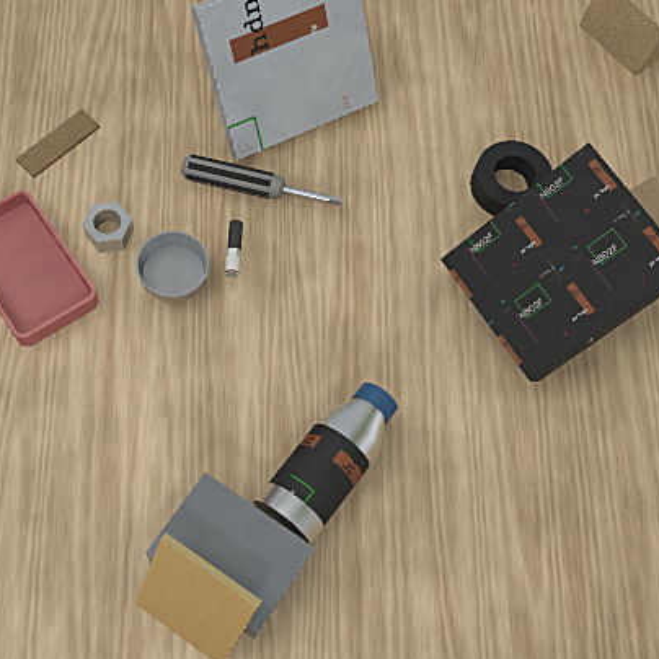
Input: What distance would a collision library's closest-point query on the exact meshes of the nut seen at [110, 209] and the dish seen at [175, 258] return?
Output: Approx. 1.6 centimetres.
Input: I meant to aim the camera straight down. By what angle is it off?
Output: Approx. 24°.
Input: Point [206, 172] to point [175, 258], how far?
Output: Approx. 7.2 centimetres.
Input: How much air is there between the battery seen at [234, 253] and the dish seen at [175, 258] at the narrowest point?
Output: Approx. 1.3 centimetres.
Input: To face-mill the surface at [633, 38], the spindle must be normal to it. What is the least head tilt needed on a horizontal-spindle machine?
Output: Approx. 0°.
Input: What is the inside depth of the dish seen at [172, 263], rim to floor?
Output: Approx. 1.6 centimetres.
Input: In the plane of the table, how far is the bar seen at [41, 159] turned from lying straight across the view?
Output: Approx. 46°.
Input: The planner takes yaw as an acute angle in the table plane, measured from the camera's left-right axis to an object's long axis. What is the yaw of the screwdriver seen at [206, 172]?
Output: Approx. 12°.
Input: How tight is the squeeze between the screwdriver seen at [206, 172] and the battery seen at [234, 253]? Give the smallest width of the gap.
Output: Approx. 2.4 centimetres.
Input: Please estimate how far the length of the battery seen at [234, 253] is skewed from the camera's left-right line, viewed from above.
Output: Approx. 88°.
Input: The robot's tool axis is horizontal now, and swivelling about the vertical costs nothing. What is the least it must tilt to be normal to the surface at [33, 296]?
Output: Approx. 90°.
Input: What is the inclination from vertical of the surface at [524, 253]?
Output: Approx. 56°.
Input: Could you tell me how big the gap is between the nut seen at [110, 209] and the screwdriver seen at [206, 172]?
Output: Approx. 5.5 centimetres.
